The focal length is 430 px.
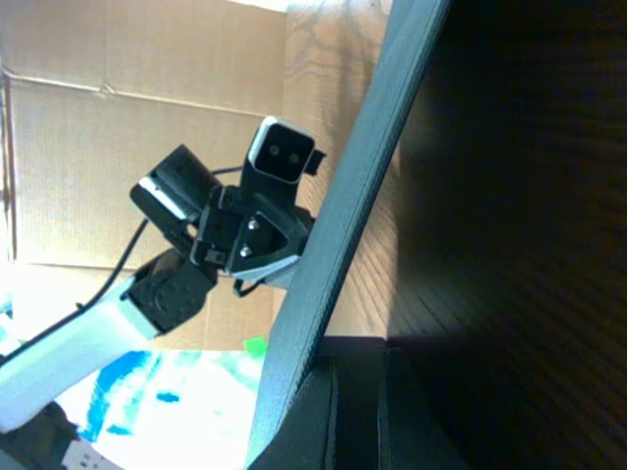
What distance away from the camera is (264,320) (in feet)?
3.569

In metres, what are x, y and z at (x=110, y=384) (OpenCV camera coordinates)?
(-0.523, 0.387, 1.113)

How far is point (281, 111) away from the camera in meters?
0.923

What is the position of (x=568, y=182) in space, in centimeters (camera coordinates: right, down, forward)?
(8.3, -1.7, 13.4)

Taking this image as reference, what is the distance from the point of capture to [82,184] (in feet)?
3.022

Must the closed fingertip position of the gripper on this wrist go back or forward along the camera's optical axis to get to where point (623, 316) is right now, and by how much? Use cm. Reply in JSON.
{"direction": "forward", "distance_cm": 1.9}

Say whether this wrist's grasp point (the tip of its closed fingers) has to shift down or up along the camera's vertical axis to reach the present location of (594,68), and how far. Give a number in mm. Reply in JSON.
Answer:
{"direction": "up", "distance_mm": 85}

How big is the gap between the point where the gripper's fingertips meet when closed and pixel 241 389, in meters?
1.169

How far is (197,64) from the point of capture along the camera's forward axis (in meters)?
0.882

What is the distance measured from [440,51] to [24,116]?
93.1cm

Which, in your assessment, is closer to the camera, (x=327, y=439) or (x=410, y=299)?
(x=327, y=439)

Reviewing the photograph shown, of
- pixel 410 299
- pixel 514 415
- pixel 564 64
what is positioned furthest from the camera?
pixel 410 299

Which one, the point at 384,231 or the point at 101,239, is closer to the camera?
the point at 384,231

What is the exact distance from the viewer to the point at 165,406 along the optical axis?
1154 millimetres

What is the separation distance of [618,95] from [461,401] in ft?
0.475

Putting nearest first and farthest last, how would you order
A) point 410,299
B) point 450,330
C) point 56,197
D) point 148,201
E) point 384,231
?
point 450,330 → point 410,299 → point 384,231 → point 148,201 → point 56,197

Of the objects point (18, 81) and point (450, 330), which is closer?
point (450, 330)

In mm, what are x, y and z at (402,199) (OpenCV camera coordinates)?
(57, -23, 269)

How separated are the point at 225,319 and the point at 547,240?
0.997 m

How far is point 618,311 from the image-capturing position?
0.381 feet

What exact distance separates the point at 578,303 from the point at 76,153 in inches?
38.73

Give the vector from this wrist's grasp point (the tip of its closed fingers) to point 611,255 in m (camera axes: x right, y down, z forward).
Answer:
(0.082, -0.029, 0.023)

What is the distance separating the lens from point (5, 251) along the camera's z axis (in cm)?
94.9

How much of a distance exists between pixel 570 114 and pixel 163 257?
380 mm

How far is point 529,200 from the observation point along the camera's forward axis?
153 mm

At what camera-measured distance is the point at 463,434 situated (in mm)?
196
